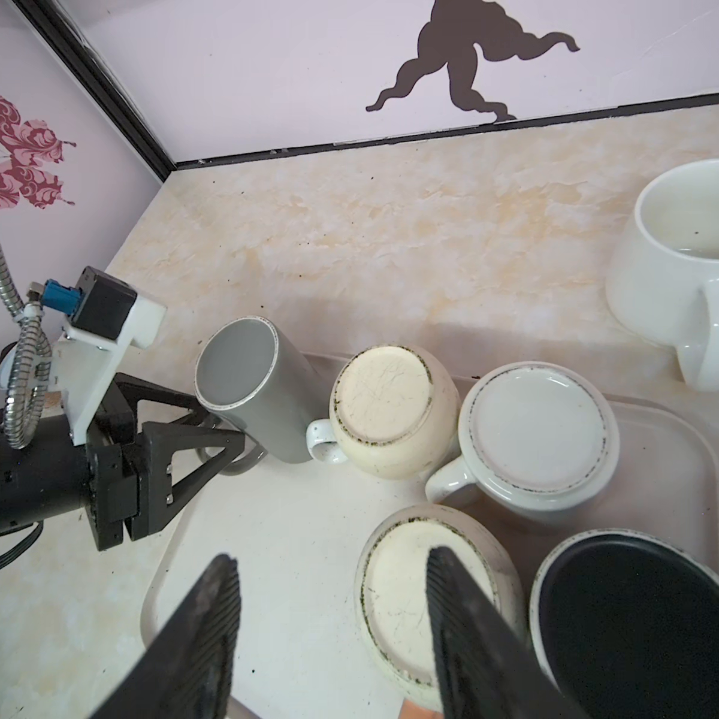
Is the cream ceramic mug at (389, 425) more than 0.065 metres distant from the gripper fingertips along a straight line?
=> yes
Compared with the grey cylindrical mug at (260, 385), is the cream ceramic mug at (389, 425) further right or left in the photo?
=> right
